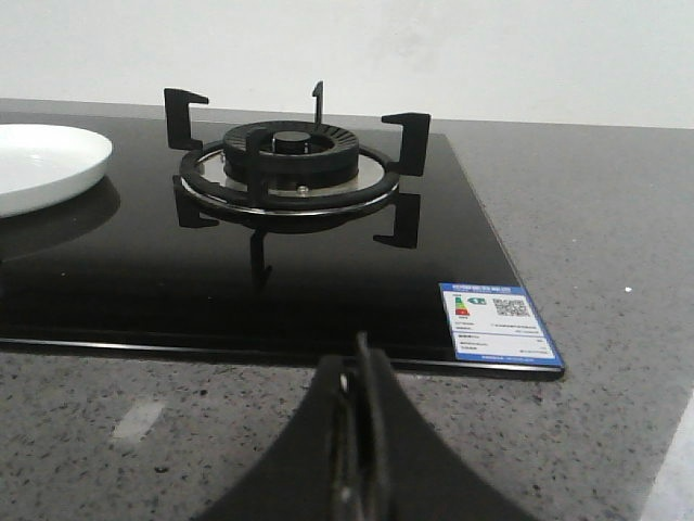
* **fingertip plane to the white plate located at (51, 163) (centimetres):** 33.2
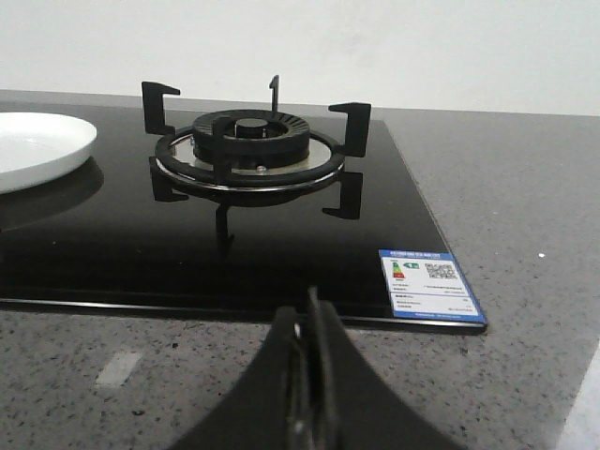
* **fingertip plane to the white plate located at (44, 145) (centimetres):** 33.6
